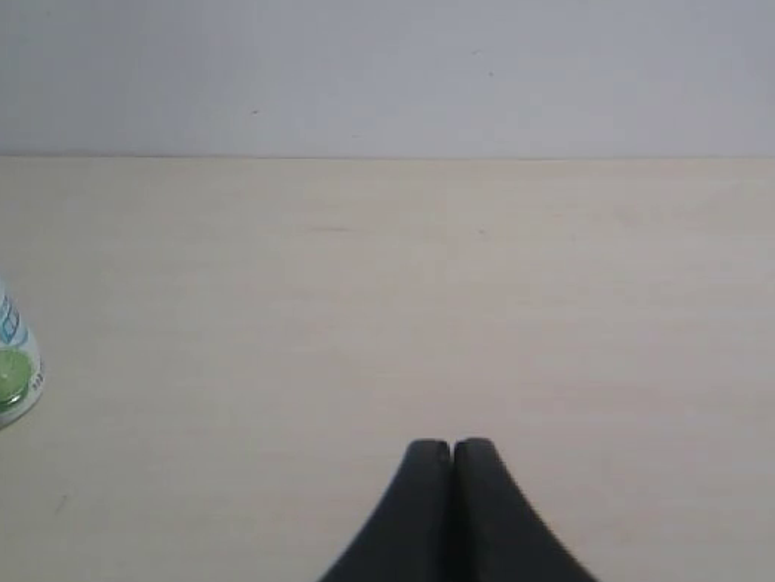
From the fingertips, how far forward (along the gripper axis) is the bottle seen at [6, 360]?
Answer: 223 mm
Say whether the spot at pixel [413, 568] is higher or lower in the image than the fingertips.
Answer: lower
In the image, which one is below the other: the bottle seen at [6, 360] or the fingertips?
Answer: the fingertips
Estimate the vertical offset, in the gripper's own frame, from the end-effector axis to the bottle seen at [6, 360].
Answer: 82 mm down
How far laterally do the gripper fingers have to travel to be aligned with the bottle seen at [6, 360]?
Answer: 210 mm to the left
